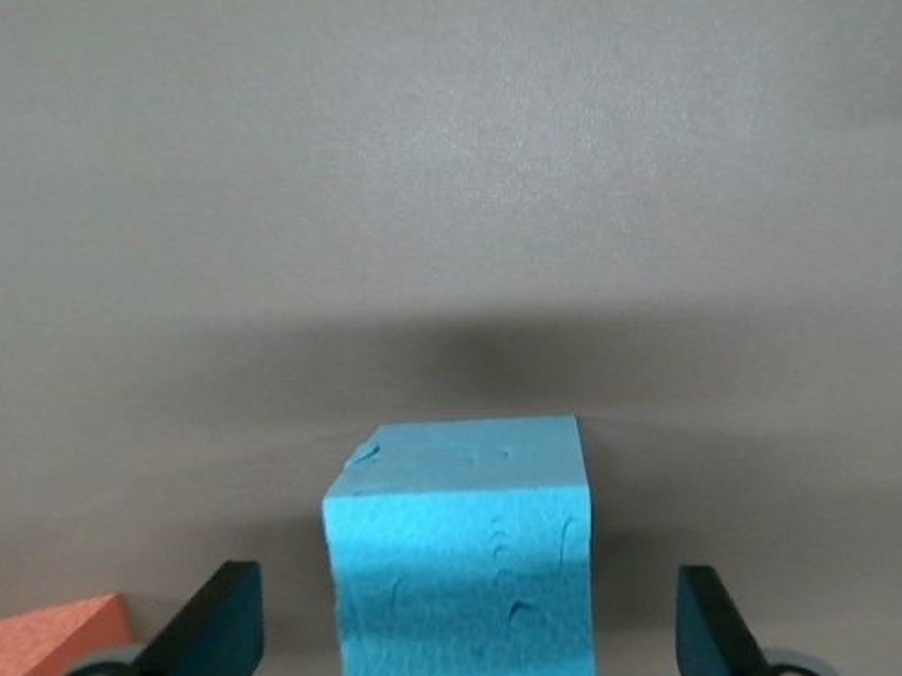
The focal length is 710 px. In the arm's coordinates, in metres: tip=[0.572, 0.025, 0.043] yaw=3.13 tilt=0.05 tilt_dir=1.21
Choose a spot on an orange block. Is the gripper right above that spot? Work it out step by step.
Orange block: at (8, 660)
Spot straight below the gripper: (472, 581)
Error right in the picture ≈ -0.127 m
Error up in the picture ≈ -0.032 m
Picture right, in the arm's axes = (cos(yaw), sin(yaw)) = (cos(3.13), sin(3.13)) = (-1.000, 0.012)
Picture up, in the arm's axes = (-sin(yaw), cos(yaw)) = (-0.012, -1.000)
Move = error right * picture right + error up * picture up = -0.127 * (-1.000, 0.012) + (-0.032) * (-0.012, -1.000) = (0.127, 0.030) m
Target = tip + move = (0.572, 0.025) + (0.127, 0.030) = (0.699, 0.055) m
Distance to move = sqrt(0.127^2 + 0.030^2) = 0.130 m
Lined up (within 0.02 m)? 0.130 >= 0.02, so no
